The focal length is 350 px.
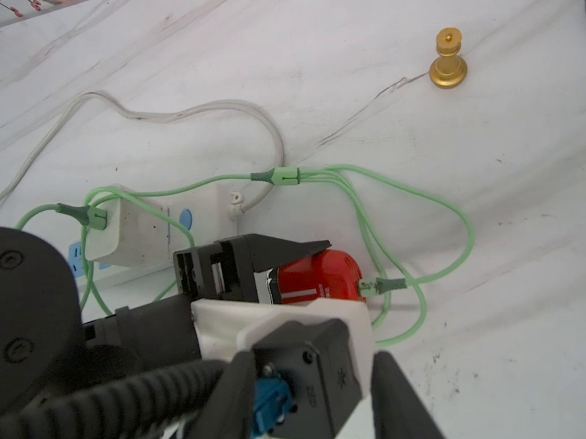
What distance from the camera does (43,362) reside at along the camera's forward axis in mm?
104

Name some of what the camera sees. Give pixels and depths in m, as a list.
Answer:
- connector (383, 284): 0.267 m
- white power strip (207, 210): 0.312 m
- white adapter (109, 230): 0.269 m
- shaver (319, 277): 0.236 m

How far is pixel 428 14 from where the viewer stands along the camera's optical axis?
0.303m

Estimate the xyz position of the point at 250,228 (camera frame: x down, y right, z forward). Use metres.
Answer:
(0.005, -0.038, 0.327)

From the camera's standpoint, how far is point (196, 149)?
1.229ft

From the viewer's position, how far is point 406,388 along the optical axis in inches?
3.23

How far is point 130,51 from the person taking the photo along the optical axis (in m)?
0.463

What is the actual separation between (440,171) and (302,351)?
20.4 centimetres

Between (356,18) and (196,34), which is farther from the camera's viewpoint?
(196,34)

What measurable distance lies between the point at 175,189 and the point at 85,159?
6.23 inches

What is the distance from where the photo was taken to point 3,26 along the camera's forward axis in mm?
629

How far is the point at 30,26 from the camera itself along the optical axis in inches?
23.29

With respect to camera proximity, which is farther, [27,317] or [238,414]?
[27,317]

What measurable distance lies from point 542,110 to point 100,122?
479 mm

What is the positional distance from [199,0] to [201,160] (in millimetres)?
217

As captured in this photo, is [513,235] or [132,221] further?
[132,221]

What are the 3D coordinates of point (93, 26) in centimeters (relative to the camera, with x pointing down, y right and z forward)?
(-27.2, -29.8, 51.3)

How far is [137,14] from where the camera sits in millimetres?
477
